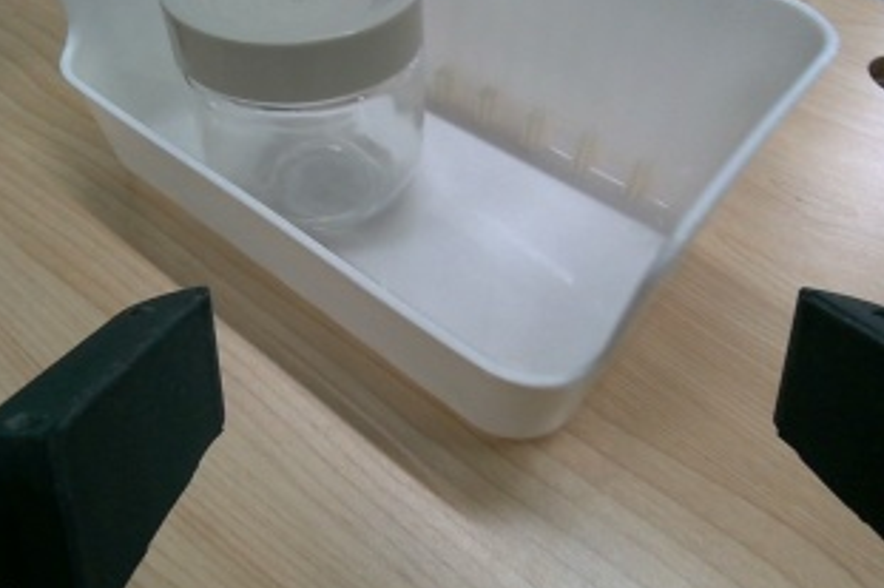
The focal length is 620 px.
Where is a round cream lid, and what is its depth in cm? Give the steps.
Pixel: (291, 9)
Opposite edges: (166, 19), (419, 19)
Span in the image = 419 - 166 = 253 px
Actual span ≈ 7.1 cm
Distance = focal length × actual span / span in the image = 620 × 7.1 / 253 = 17.4 cm
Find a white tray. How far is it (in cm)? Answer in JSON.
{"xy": [621, 63], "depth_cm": 22.8}
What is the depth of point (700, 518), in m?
0.177
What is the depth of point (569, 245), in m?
0.239
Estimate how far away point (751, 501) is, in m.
0.181
